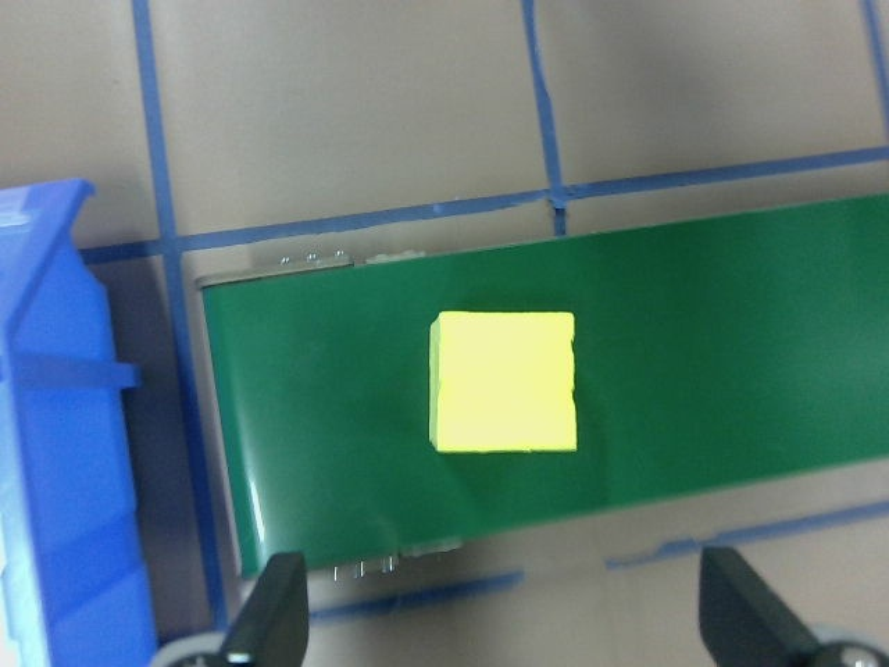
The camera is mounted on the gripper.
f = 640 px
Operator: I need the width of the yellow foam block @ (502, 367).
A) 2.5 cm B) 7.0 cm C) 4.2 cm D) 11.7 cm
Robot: B
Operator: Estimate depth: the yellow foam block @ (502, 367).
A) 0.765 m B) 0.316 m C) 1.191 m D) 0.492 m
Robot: B
